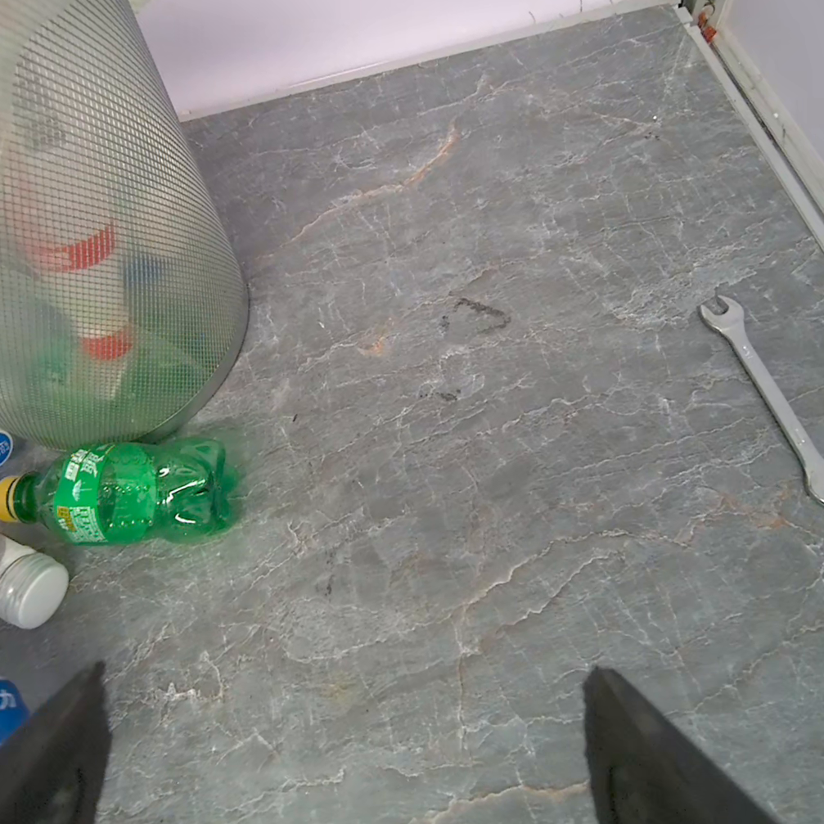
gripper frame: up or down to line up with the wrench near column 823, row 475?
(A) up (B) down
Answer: (B) down
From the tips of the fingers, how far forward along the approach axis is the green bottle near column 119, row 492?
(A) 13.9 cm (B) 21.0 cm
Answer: (B) 21.0 cm
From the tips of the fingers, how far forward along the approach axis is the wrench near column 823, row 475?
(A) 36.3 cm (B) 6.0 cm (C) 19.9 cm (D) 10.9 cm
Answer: (C) 19.9 cm
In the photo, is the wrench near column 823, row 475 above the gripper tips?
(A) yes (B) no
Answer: (A) yes
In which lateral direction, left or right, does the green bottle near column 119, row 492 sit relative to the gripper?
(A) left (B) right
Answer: (A) left
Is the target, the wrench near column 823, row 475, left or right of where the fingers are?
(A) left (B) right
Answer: (B) right
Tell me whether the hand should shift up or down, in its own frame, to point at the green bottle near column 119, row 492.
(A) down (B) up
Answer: (A) down
